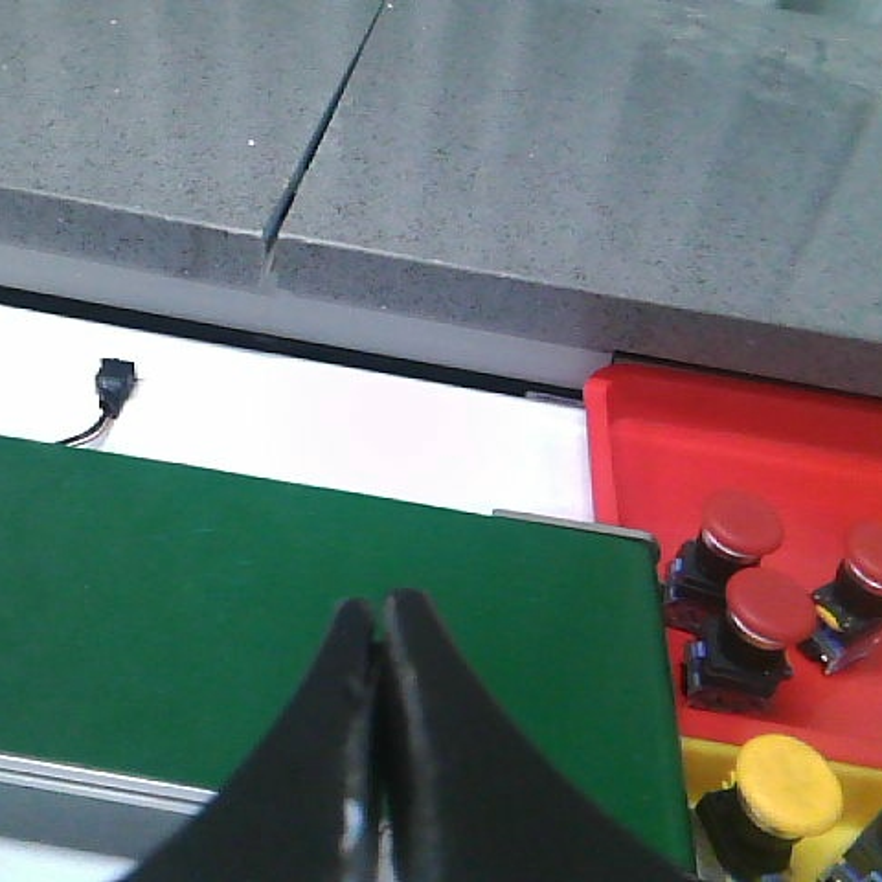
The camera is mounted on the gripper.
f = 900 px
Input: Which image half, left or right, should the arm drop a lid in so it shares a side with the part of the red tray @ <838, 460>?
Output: right
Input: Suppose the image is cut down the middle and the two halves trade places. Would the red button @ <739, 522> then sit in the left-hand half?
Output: yes
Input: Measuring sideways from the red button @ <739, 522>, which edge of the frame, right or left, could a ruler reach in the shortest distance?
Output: right
